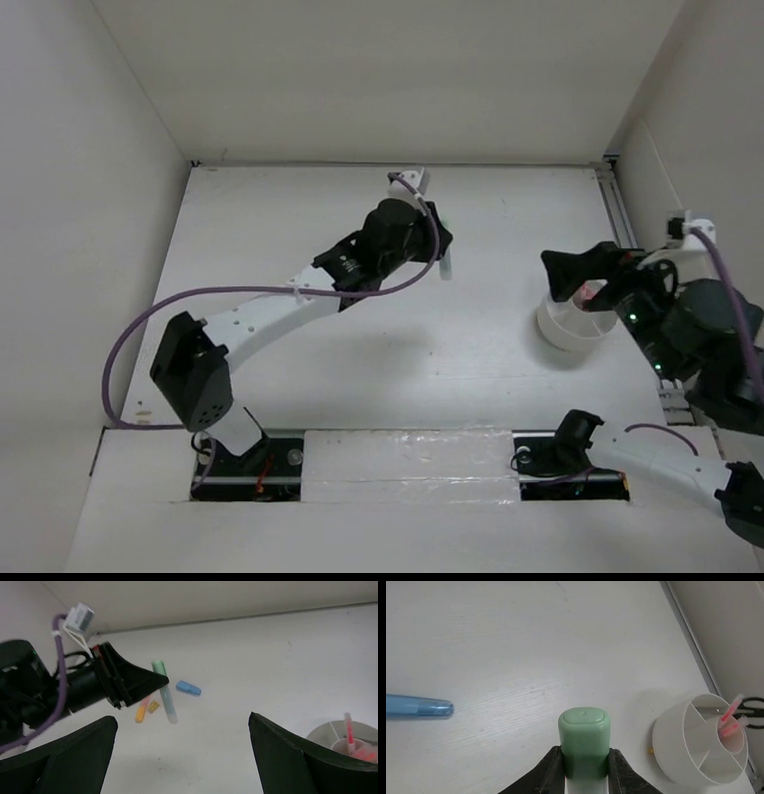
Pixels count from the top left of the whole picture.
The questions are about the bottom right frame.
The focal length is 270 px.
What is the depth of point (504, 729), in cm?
36.5
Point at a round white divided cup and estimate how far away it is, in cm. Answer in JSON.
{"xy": [681, 756], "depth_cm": 39.4}
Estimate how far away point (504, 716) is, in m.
0.369
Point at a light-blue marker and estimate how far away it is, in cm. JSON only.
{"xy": [412, 706], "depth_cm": 31.0}
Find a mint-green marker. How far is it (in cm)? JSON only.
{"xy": [584, 735], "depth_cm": 11.6}
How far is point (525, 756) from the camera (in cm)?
36.8
